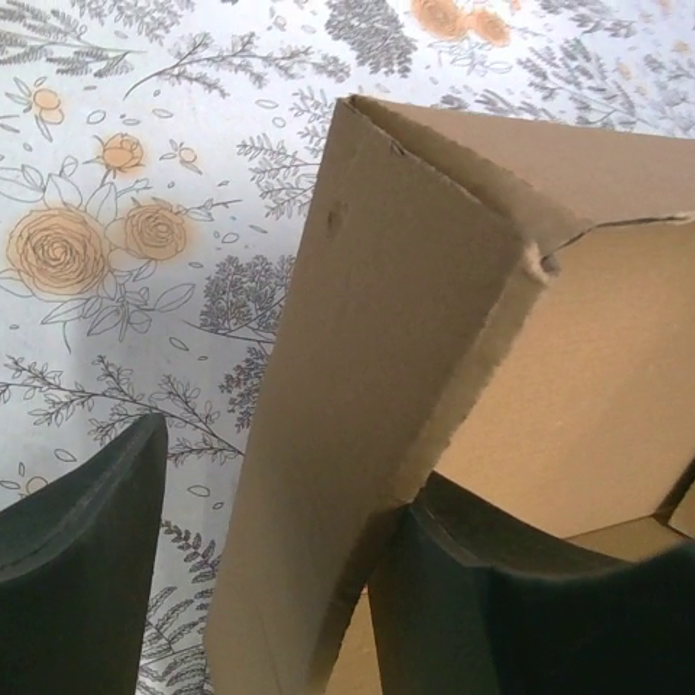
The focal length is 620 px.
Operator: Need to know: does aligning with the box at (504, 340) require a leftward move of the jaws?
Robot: No.
